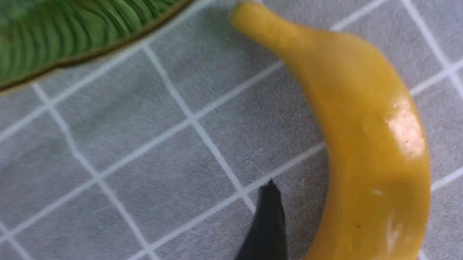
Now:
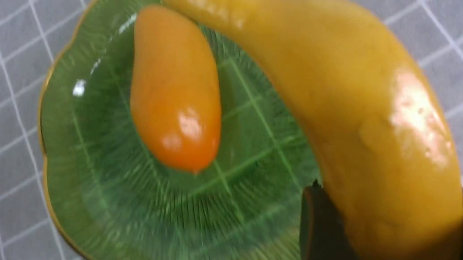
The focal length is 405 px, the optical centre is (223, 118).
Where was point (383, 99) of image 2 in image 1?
moved
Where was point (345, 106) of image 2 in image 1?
moved
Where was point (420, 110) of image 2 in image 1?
moved
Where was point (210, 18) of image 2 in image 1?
moved
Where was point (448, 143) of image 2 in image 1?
moved
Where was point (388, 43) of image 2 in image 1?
moved
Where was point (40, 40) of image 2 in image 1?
out of view
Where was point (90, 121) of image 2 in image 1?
out of view
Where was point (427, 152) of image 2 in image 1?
moved
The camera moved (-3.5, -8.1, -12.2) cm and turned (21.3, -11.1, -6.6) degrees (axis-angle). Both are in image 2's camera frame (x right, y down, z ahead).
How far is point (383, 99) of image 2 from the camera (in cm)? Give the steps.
In image 1: it moved, so can't triangulate
Estimated depth ≈ 8.4 cm
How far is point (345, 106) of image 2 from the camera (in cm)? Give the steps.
In image 1: it moved, so can't triangulate
Estimated depth ≈ 8.7 cm
